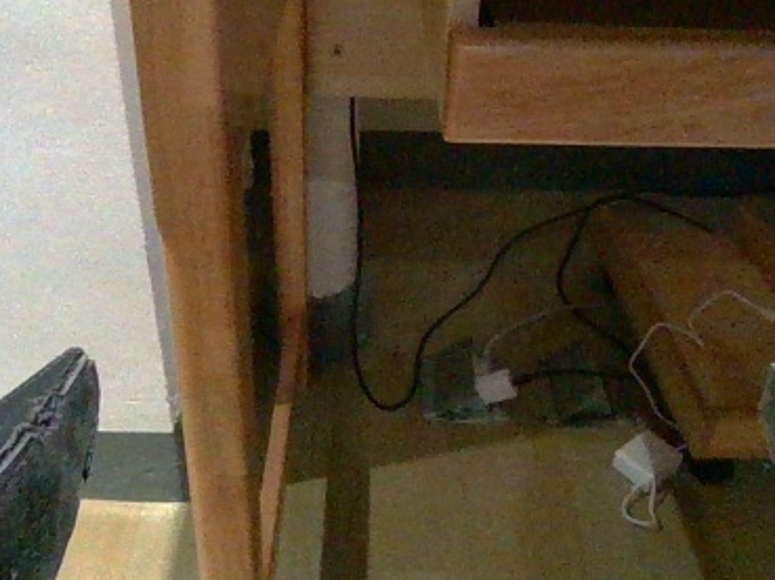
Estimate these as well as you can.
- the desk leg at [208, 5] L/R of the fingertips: left
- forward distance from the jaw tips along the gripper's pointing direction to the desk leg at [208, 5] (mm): 261
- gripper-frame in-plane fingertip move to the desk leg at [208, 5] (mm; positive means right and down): [-68, 29]
